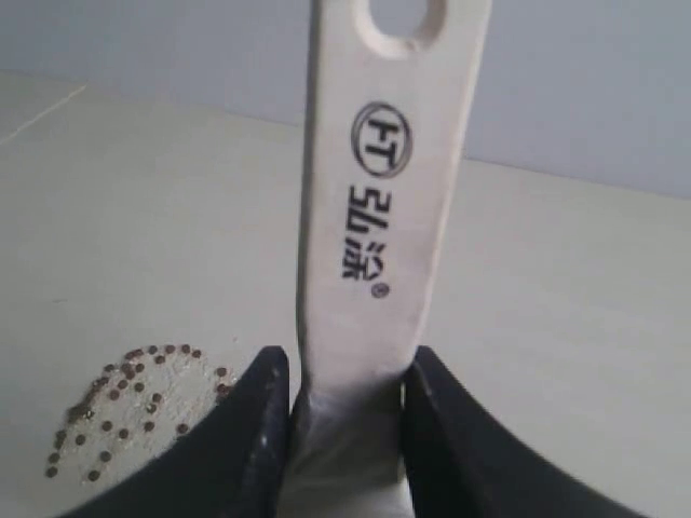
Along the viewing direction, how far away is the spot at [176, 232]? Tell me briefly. About 612 millimeters from the camera.
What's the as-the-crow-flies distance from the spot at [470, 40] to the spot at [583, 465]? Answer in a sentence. It comes to 378 millimeters.
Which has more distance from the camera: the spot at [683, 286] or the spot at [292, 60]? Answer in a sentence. The spot at [292, 60] lies farther out.
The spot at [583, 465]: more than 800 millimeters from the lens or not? no
